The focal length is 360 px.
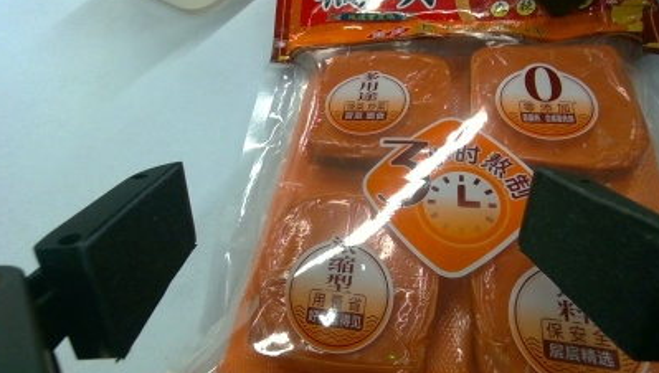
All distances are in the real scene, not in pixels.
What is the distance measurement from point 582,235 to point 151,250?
0.301 feet

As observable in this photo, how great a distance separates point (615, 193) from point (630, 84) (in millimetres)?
97

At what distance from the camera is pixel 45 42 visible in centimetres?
27.4

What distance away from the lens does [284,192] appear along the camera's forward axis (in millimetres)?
144

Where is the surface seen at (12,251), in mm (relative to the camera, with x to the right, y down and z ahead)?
(-160, 33, 180)

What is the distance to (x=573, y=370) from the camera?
98 mm

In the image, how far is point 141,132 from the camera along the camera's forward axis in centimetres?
20.3

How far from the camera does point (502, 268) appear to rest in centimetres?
11.1

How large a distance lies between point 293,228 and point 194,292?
0.055 m

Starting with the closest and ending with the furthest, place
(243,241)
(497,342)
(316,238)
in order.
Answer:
(497,342) → (316,238) → (243,241)

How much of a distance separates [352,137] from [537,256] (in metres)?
0.080

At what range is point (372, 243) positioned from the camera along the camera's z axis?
0.402 feet

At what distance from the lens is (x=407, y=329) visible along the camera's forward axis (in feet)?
0.361

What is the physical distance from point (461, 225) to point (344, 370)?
6.0 cm

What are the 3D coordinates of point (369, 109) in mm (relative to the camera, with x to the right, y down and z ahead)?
(17, -32, 150)

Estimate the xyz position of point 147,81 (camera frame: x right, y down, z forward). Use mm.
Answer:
(-114, -66, 225)

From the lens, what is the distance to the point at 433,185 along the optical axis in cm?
12.6

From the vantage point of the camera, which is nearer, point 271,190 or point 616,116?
point 616,116

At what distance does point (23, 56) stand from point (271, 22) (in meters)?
0.196

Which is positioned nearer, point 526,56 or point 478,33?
point 526,56

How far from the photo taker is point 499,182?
122 mm

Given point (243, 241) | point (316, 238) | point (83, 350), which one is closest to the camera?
point (83, 350)

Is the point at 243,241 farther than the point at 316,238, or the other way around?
the point at 243,241
